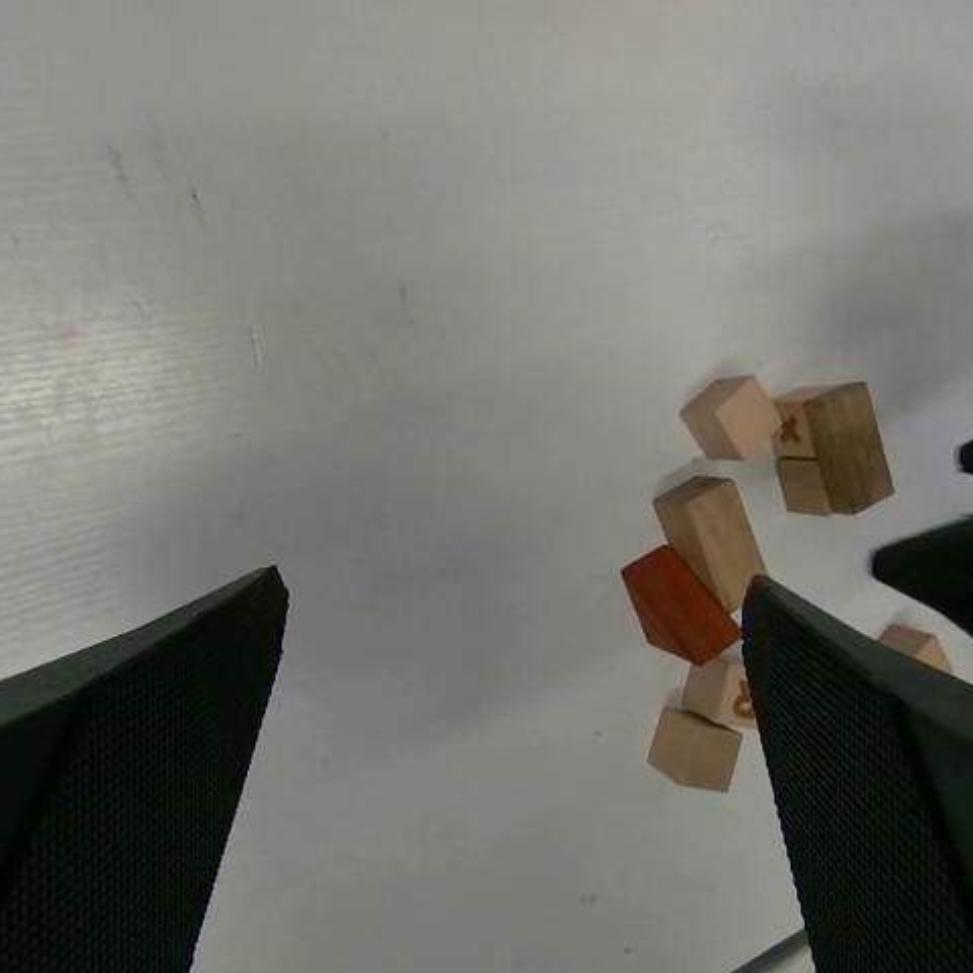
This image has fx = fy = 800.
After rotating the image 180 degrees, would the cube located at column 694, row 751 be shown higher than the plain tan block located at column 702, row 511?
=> yes
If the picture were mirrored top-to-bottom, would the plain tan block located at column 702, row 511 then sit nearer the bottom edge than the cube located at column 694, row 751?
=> yes
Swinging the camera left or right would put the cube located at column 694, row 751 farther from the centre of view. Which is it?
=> left
